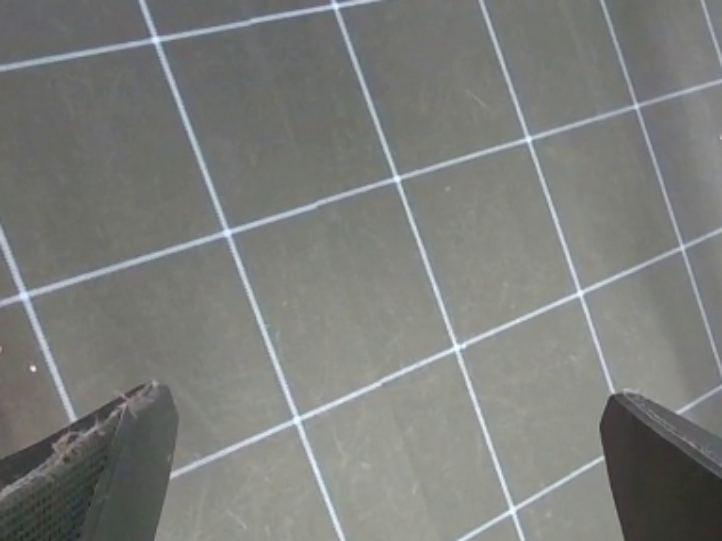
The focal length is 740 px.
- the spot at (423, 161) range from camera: 45.9cm.
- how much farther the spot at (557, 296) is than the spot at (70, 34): 9.5cm.
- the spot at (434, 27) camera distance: 47.6cm.
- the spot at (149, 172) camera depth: 39.4cm.
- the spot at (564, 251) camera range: 49.2cm.
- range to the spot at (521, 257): 47.7cm.
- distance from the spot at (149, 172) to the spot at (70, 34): 7.8cm.
